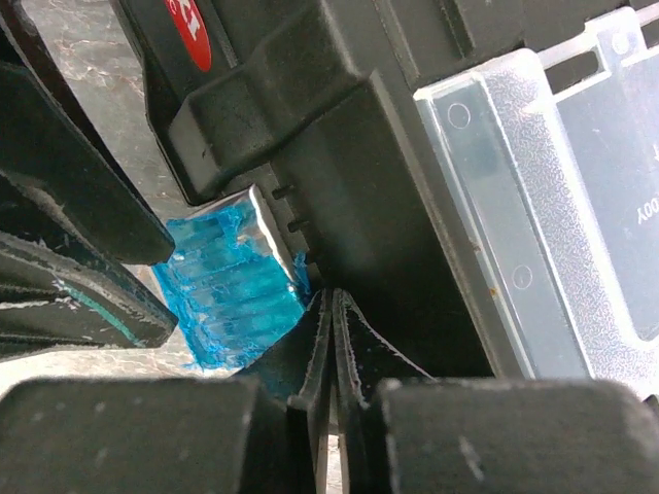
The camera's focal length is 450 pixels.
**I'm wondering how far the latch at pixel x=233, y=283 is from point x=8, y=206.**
~86mm

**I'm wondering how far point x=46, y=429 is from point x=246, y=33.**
~119mm

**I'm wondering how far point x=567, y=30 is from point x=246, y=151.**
~94mm

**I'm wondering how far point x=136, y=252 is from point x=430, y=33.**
~108mm

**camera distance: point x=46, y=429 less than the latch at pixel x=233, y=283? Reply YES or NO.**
YES

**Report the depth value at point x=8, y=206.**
~80mm

